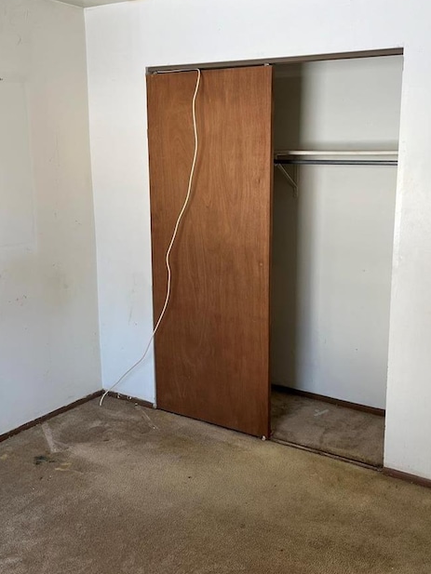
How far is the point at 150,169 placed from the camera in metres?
3.40

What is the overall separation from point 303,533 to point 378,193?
193cm

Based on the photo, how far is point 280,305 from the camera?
3.88 metres

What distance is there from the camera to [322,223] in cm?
360

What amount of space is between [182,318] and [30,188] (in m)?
1.15

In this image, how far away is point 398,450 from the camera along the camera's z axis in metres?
2.84

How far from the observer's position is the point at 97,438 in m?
3.37

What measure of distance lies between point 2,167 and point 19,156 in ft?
0.42

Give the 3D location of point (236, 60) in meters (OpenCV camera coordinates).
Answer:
(0.11, -1.17, 2.96)

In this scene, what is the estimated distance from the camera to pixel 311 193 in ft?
11.8

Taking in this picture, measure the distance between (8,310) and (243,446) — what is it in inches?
59.8

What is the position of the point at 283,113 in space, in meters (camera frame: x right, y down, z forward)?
(0.43, -1.09, 3.60)

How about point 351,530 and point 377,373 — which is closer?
point 351,530

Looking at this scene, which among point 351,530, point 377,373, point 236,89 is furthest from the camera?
point 377,373

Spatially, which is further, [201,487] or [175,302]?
[175,302]

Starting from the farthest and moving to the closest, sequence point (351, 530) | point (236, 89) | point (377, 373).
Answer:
1. point (377, 373)
2. point (236, 89)
3. point (351, 530)

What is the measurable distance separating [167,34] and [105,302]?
1694 mm

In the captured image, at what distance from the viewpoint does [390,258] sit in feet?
11.1

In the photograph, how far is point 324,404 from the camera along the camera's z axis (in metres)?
3.77

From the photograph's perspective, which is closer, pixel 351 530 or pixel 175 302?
pixel 351 530

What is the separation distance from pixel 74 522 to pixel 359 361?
76.3 inches

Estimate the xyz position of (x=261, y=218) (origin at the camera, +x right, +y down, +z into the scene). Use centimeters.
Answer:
(25, -37, 308)

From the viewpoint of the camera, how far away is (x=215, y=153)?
3152 millimetres
